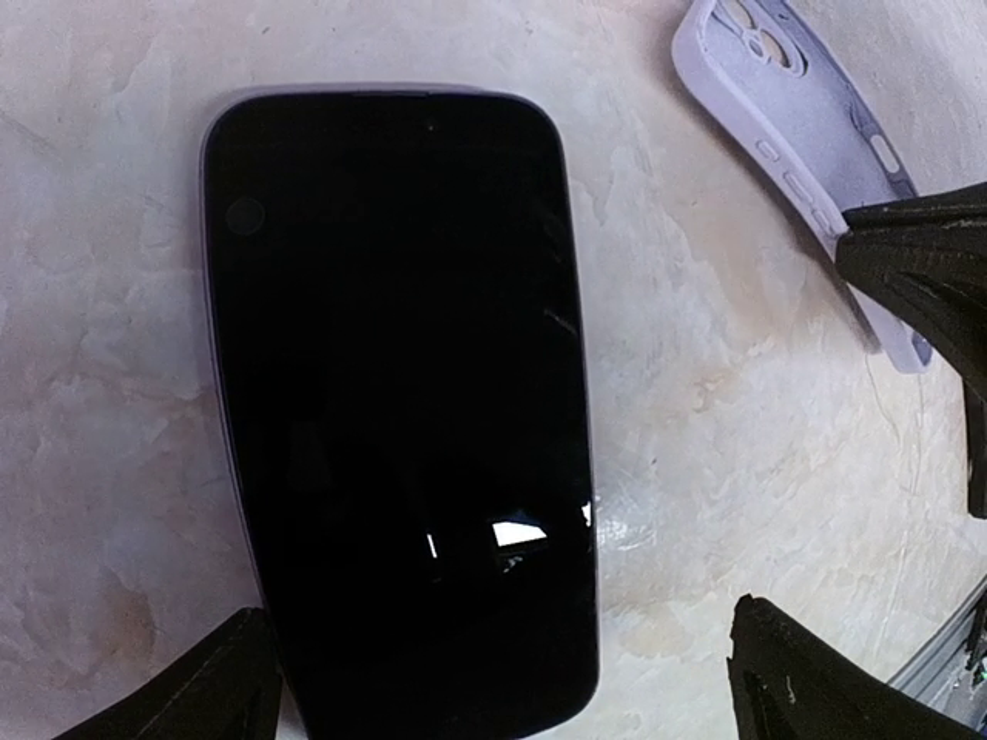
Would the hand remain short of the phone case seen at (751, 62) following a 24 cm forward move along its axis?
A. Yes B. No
B

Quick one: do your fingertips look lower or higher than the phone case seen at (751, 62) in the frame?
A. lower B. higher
A

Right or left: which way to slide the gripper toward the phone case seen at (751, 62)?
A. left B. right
B

